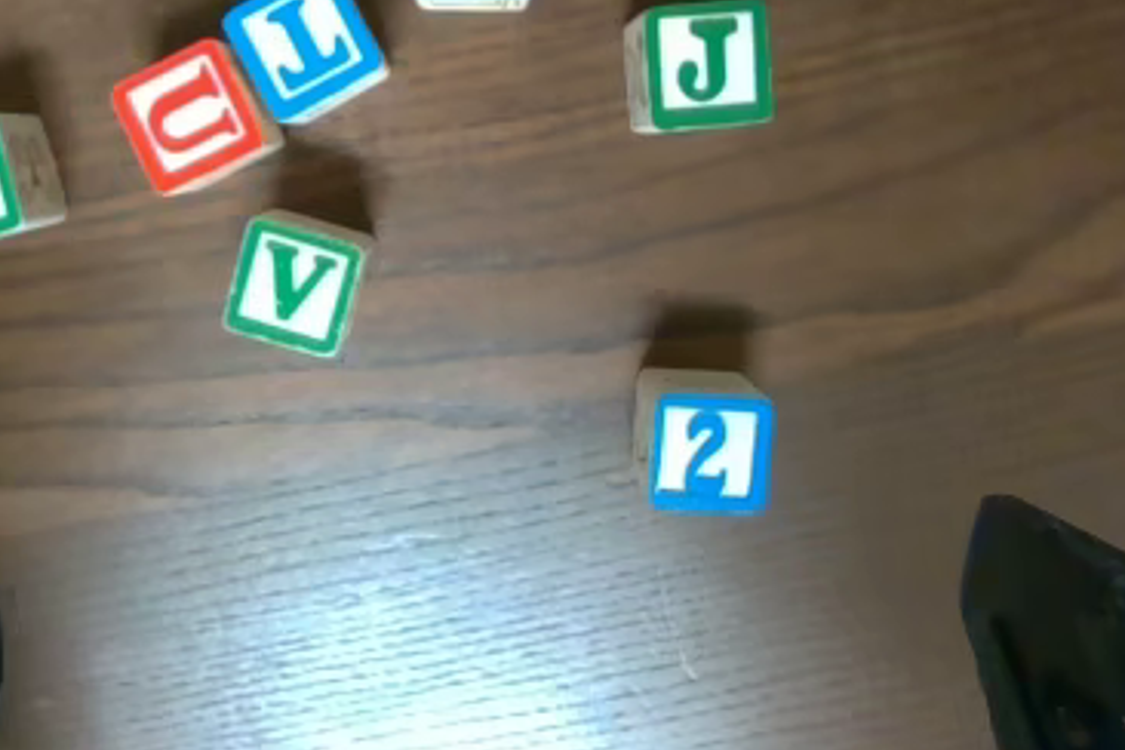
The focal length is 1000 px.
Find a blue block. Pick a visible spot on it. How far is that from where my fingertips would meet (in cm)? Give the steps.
Where the fingertips would meet: pixel (445, 613), depth ≈ 9.5 cm
Blue block: pixel (296, 32), depth ≈ 24.4 cm
Ahead = object depth - fingertip depth = 24.4 - 9.5 = 14.9 cm
Right of the fingertips ≈ -3.7 cm
Down from the fingertips ≈ -8.7 cm
Total distance = √(ahead² + right² + down²) = √(14.9² + (-3.7)² + (-8.7)²) = 17.6 cm
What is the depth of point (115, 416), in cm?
28.5
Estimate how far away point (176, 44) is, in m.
0.274
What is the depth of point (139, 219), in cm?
28.0
